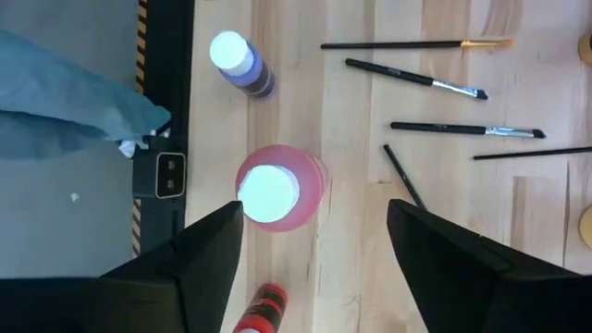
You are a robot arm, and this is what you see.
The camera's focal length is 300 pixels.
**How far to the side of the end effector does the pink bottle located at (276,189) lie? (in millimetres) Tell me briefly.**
From here, 19 millimeters left.

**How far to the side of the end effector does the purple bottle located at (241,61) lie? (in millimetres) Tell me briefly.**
From here, 47 millimeters left.

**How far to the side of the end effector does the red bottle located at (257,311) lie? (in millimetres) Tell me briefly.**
From here, 42 millimeters left.

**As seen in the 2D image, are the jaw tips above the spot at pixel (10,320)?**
Yes.

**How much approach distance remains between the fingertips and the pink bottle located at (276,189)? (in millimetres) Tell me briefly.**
Around 30 millimeters forward.

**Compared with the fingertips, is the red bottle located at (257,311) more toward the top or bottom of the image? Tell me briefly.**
The red bottle located at (257,311) is nearer the bottom of the image than the fingertips.

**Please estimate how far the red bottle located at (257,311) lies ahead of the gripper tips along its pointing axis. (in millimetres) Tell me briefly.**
Something like 102 millimeters.

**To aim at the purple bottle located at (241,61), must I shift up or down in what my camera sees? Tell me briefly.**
Shift up.

